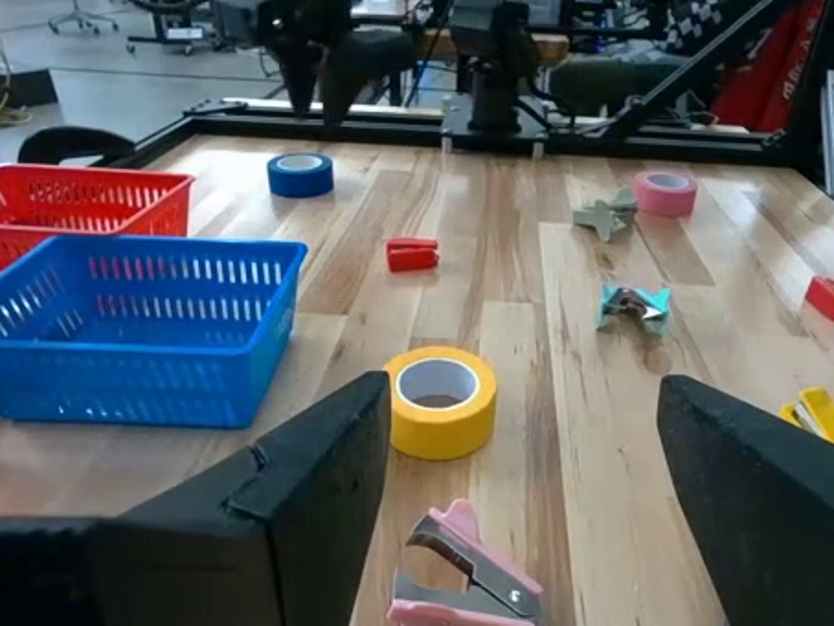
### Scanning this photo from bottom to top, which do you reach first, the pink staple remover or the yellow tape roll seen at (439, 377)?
the pink staple remover

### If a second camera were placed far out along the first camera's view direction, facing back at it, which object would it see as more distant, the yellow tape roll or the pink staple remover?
the pink staple remover

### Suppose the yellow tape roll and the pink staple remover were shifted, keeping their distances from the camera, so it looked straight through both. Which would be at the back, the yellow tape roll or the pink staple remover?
the yellow tape roll

